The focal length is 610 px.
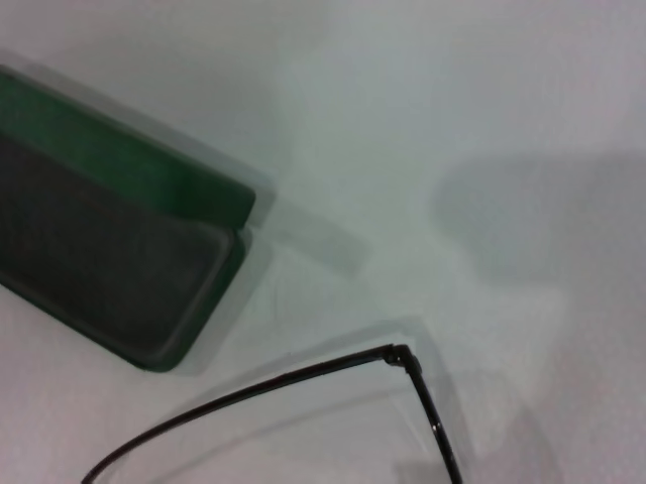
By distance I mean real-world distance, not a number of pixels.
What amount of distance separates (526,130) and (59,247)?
0.689 ft

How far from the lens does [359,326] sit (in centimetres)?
25.6

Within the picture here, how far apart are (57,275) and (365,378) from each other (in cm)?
13.7

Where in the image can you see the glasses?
(303, 375)

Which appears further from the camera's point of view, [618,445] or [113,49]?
[113,49]

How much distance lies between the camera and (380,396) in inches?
9.75

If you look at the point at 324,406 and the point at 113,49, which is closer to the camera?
the point at 324,406

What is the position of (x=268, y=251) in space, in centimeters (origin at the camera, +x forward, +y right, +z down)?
(26.9, -2.7, 0.3)

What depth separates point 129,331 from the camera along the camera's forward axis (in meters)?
0.25

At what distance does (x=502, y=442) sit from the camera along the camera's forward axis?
23.9 centimetres

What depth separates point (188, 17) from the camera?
309 millimetres

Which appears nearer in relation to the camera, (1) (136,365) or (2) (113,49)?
(1) (136,365)

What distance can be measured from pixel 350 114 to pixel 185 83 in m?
0.08

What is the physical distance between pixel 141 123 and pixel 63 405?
13.2 centimetres

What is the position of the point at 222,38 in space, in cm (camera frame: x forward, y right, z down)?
(30.4, -5.3, -10.1)

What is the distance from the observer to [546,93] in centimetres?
27.8

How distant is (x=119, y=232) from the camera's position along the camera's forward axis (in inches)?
10.32

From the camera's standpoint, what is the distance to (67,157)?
7.68 inches

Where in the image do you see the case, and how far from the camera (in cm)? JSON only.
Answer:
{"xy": [131, 161], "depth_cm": 19.3}
